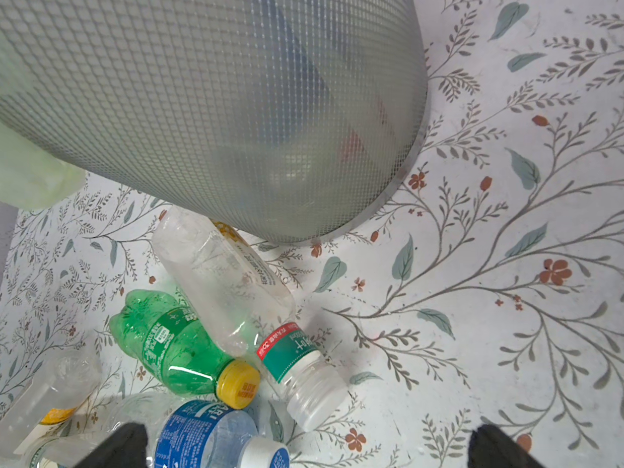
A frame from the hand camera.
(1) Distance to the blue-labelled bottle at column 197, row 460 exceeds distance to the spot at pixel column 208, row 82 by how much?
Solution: The gap is 8.1 centimetres.
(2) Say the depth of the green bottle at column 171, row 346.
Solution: 26.1 centimetres or so.
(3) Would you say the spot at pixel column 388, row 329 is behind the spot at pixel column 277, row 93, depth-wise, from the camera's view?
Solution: yes
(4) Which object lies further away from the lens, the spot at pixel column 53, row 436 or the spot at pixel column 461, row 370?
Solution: My answer is the spot at pixel column 53, row 436.
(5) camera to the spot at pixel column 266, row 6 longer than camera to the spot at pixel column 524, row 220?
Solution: no
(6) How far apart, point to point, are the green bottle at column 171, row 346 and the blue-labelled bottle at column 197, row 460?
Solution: About 8.1 centimetres.
